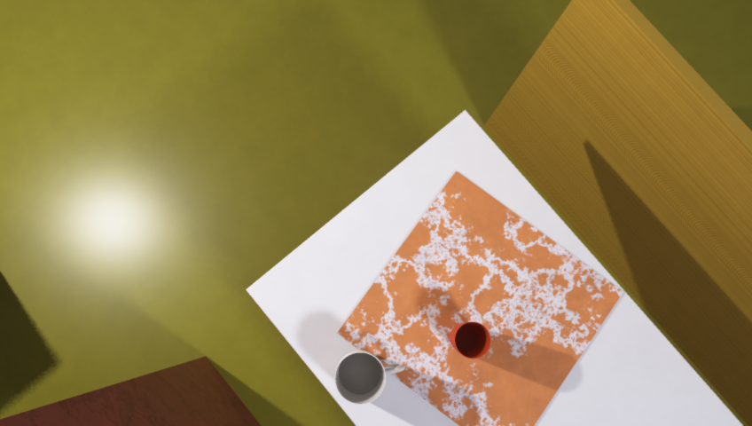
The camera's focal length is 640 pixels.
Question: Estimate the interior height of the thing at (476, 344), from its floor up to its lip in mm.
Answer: 84

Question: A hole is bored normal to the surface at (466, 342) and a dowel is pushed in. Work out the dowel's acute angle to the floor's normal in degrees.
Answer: 0

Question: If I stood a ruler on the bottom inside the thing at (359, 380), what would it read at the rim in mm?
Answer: 93

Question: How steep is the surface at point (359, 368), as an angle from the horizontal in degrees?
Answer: 0

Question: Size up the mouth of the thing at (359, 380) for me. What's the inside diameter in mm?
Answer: 82

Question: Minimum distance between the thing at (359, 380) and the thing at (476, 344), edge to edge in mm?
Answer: 91

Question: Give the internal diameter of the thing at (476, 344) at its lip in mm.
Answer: 60

